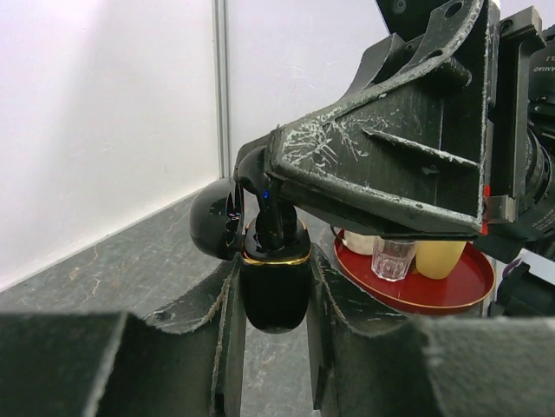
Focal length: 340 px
> In this photo, does the surface at (155, 207) lie less than 100 centimetres from the point the shot was taken from?
yes
> Distance, the surface at (155, 207) to the surface at (335, 239), in cm? Just the number.
44.9
> depth from camera for the surface at (40, 378)
Use cm. Just the number.
3.0
> how far is it the surface at (255, 393) to the surface at (453, 96)
Use cm. Just the number.
41.5
> Please report the distance between the lens and the surface at (453, 96). Use cm. Just the number.
13.7
